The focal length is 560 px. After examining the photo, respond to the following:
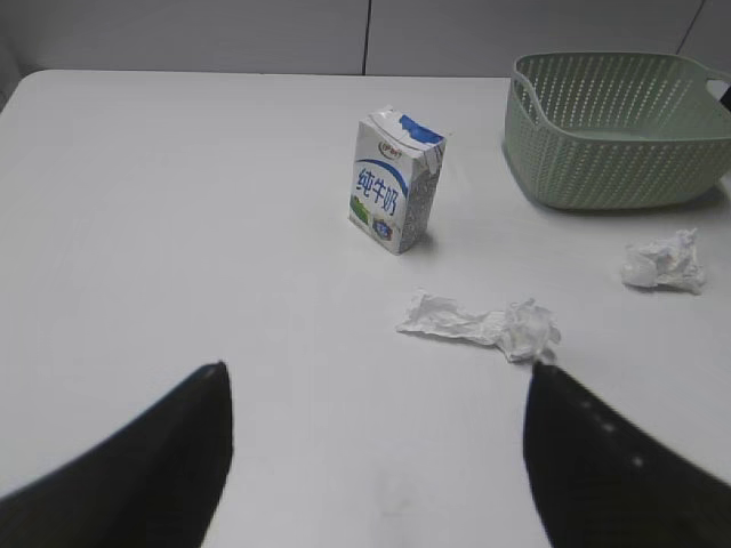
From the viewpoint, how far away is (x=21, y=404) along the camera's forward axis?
34.4 cm

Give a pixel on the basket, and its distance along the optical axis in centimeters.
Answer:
(623, 169), 46.8 centimeters

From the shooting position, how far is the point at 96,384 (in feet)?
1.174

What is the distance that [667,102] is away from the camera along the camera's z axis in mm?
599

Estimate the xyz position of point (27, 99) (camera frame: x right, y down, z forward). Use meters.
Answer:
(-0.350, -0.161, 0.588)

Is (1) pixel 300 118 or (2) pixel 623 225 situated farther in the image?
(1) pixel 300 118

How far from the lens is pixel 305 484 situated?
0.321 meters

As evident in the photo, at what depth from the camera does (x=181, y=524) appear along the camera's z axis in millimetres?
93

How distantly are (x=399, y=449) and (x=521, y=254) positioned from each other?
208 mm

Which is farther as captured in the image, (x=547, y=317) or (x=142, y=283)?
(x=142, y=283)

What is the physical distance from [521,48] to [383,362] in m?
0.480

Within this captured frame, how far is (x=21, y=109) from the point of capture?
57.5cm

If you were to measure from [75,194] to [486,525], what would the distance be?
0.413m

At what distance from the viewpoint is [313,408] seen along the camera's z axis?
1.164 feet

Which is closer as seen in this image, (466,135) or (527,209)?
(527,209)

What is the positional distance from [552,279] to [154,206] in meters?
0.337

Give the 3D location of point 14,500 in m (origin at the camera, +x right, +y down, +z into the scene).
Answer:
(-0.044, 0.031, 0.071)

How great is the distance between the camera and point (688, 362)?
1.315ft
